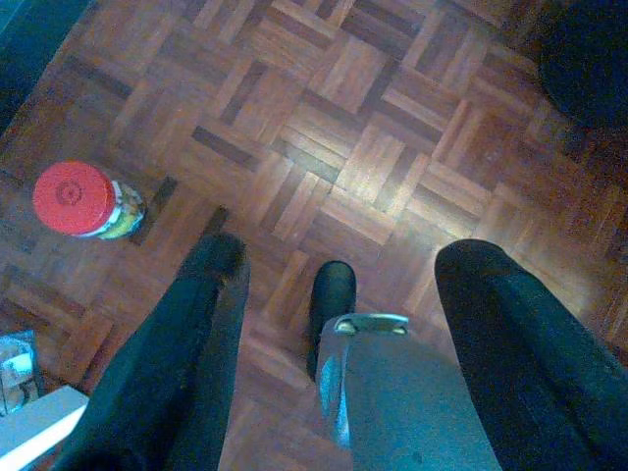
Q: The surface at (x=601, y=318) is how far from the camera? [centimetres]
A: 67.8 cm
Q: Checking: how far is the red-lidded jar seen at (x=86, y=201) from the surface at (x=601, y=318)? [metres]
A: 0.840 m
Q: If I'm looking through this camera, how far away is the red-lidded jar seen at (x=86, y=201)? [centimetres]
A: 54.5 cm
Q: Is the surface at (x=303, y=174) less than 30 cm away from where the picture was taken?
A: no
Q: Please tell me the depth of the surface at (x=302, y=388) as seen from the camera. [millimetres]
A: 650 mm
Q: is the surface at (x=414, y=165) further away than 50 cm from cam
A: yes
